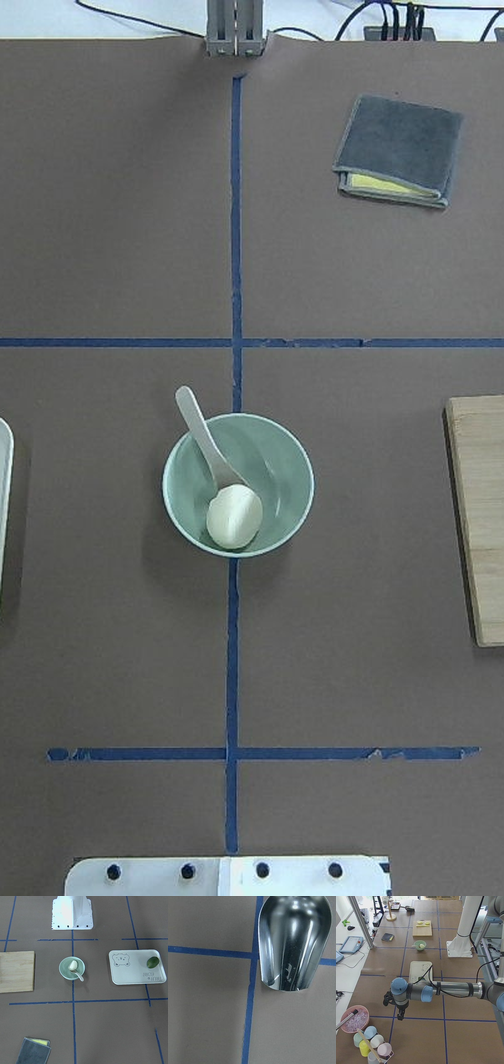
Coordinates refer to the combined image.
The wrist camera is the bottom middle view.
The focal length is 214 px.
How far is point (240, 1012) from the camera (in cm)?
33.4
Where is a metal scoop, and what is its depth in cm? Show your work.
Pixel: (294, 934)
Edge pixels: (258, 927), (330, 927)
Apparent size = 330 - 258 = 72 px
Real size ~ 9.6 cm
Depth = focal length * real size / apparent size = 214 * 9.6 / 72 = 28.5 cm
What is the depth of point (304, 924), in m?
0.29
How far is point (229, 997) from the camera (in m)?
0.33
